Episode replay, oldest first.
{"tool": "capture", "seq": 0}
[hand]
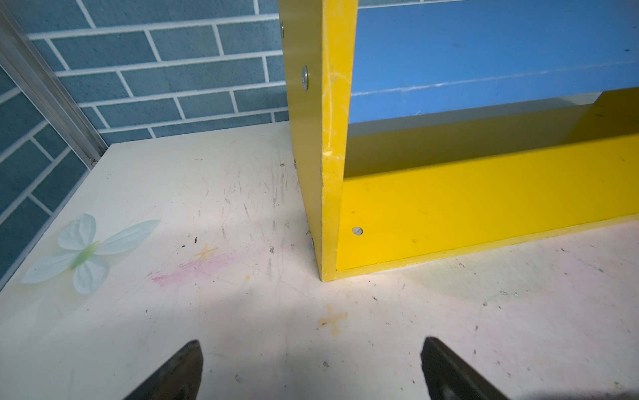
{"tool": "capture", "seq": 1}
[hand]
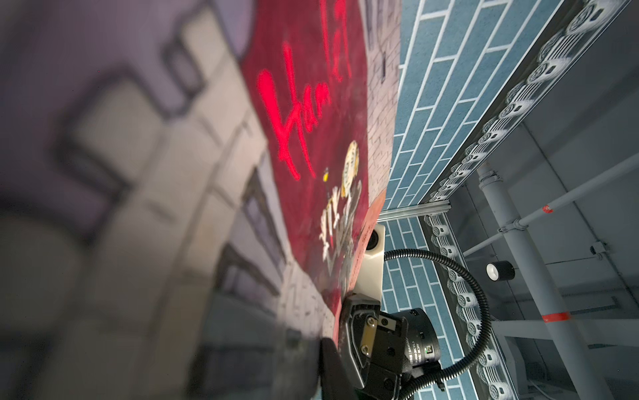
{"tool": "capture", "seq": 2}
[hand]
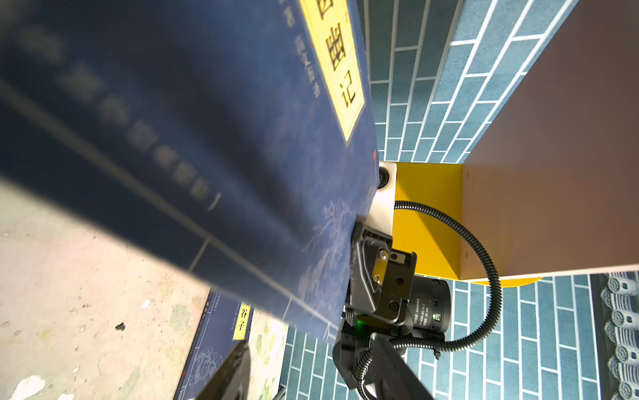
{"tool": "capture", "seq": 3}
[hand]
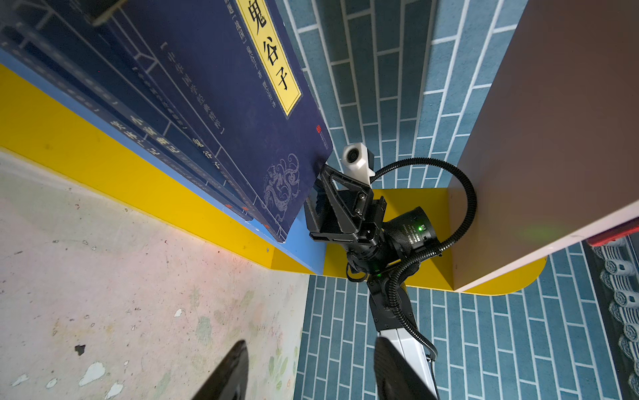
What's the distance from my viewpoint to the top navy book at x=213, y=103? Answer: 5.2 inches.
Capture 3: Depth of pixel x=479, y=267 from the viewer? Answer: 11.7 inches.
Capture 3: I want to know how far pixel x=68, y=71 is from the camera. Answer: 3.5 inches.
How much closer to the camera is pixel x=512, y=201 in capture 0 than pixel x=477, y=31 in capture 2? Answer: 3.6 inches.
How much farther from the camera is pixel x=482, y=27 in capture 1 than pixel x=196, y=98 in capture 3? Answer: 7.8 inches.
